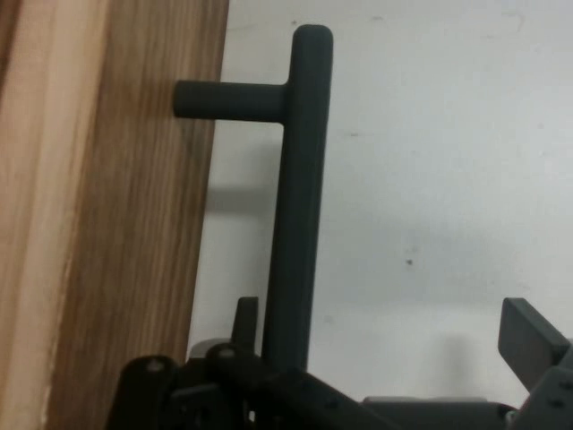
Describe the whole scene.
A dark bar handle is attached to the side of a brown wooden piece on the left, above a pale, lightly speckled surface. The black parts of a gripper reach in along the bottom edge, with one finger close to the handle and another off to the right.
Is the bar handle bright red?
No, it's black or dark grey.
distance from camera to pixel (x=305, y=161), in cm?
Approx. 16.4 cm.
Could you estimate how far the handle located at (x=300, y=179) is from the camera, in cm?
Approx. 16.4 cm.
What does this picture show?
It shows a gripper's dark fingers near a dark bar handle fixed to a piece of wood, with a whitish surface behind.
